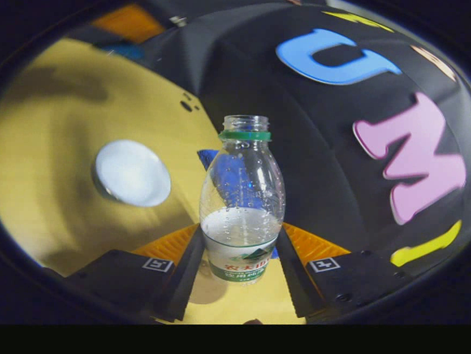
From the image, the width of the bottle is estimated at 6 cm.
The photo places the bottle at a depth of 11 cm.
